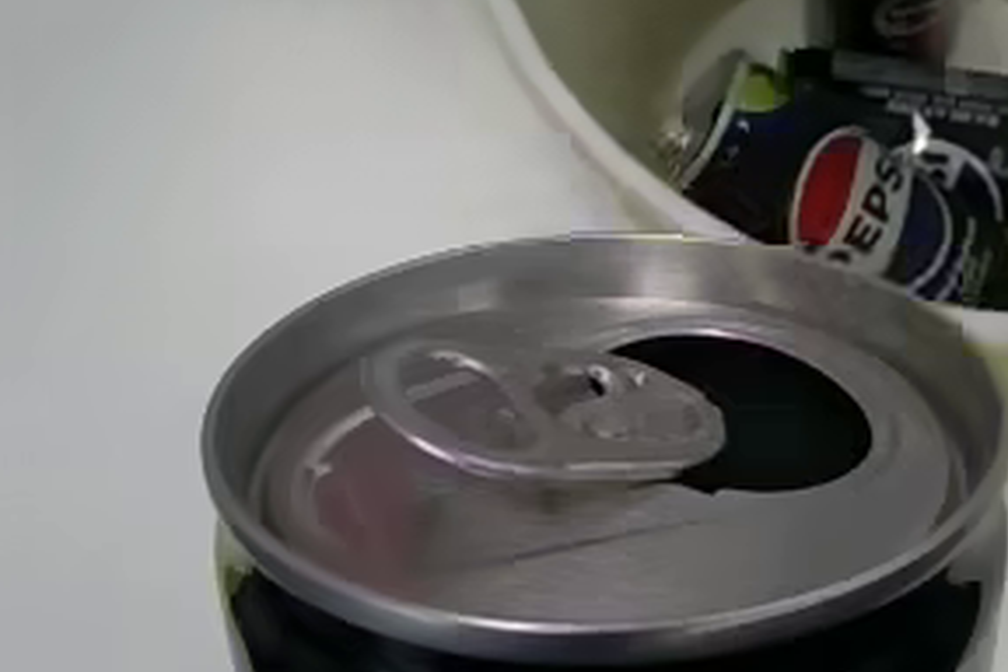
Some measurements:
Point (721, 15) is 25 millimeters above the floor.
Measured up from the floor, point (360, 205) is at 0 millimeters.
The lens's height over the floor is 443 millimeters.
